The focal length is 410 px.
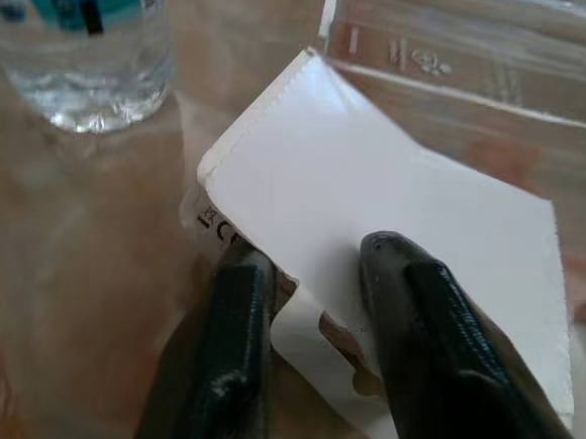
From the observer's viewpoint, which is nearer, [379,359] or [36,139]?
[379,359]

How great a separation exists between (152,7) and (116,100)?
0.101 feet

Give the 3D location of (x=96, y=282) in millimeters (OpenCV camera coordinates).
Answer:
(-58, 18, 120)

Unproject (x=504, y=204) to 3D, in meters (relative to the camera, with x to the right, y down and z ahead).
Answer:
(0.078, -0.006, 0.152)

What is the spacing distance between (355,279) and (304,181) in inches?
1.31

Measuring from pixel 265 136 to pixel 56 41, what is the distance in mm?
64

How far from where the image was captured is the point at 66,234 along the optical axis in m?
0.127

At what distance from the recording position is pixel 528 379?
0.202ft

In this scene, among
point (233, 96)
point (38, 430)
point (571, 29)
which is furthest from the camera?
point (571, 29)

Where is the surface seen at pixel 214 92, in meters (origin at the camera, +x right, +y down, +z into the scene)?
(-0.031, -0.051, 0.165)

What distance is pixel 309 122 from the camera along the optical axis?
135 mm

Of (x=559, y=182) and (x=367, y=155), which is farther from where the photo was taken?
(x=559, y=182)

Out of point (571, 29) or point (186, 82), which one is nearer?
point (186, 82)

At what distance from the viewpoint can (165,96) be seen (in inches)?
6.06

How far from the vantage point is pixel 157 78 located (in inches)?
5.61

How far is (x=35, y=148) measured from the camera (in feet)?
0.469

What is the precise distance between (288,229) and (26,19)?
89 millimetres

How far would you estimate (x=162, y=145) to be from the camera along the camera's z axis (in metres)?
0.147

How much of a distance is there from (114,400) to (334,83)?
0.412 feet

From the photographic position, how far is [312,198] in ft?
0.377

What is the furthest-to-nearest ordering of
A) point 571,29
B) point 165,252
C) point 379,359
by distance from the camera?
point 571,29, point 165,252, point 379,359

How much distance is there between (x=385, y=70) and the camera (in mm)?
192

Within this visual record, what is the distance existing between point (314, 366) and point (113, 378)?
5.4 centimetres
